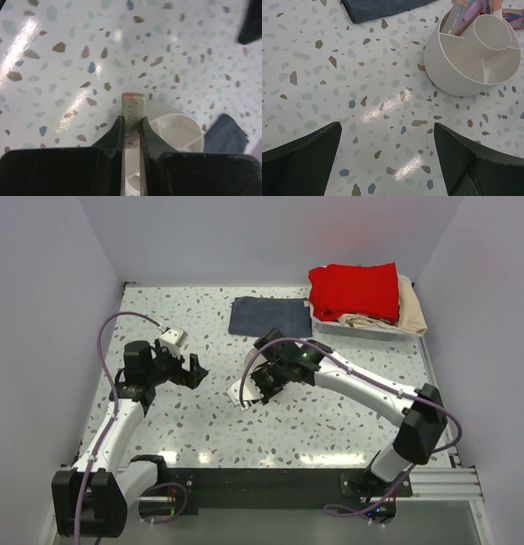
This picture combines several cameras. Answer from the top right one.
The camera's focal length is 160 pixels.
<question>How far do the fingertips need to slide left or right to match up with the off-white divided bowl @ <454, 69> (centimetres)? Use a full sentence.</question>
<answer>The lateral offset of the off-white divided bowl @ <454, 69> from the gripper fingertips is 9.5 cm to the right.</answer>
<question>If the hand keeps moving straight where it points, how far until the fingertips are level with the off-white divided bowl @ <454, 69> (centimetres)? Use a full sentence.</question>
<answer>In the gripper's forward direction, the gap from the tips to the off-white divided bowl @ <454, 69> measures 10.7 cm.</answer>
